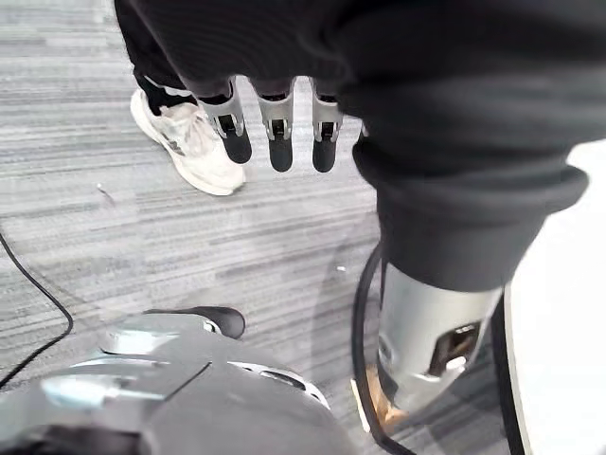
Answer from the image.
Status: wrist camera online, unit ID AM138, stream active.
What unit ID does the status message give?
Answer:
AM138
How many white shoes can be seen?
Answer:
One
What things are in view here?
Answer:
Grey and black robot parts, metallic fingers with dark tips, white footwear, black cables and a grey streaked floor.
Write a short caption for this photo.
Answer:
A robot's camera looks down past its own mechanical parts.
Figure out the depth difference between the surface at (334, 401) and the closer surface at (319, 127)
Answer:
around 410 mm
